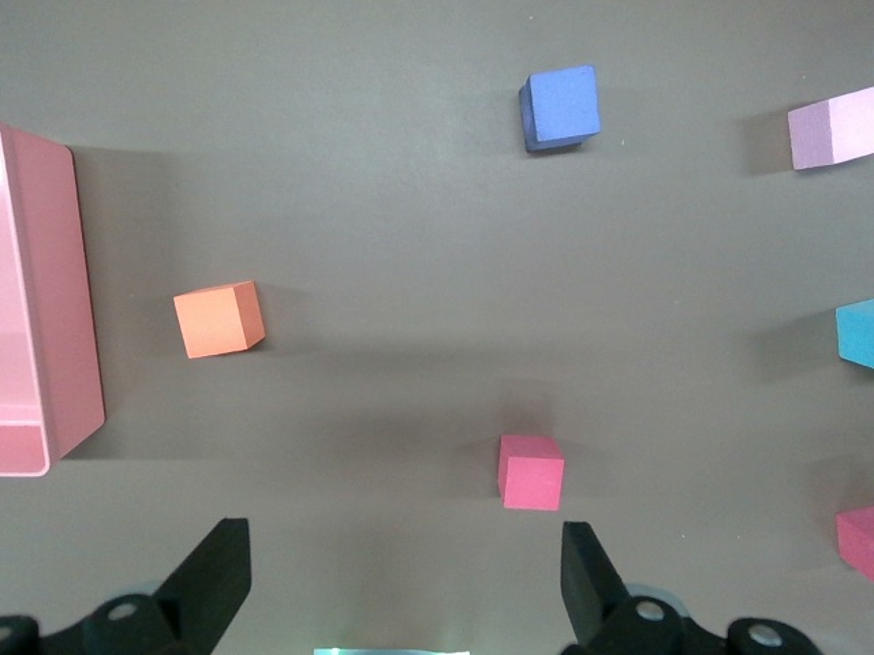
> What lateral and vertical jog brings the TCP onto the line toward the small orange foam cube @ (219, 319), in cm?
Approximately 20.4 cm left and 4.5 cm up.
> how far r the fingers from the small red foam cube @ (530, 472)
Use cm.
The gap is 40.3 cm.
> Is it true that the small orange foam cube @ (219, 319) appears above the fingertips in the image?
Yes.
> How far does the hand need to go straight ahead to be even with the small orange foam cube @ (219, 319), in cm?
Roughly 34.7 cm.
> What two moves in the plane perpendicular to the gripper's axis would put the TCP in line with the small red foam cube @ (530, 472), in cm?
Shift 10.2 cm right and 11.5 cm down.
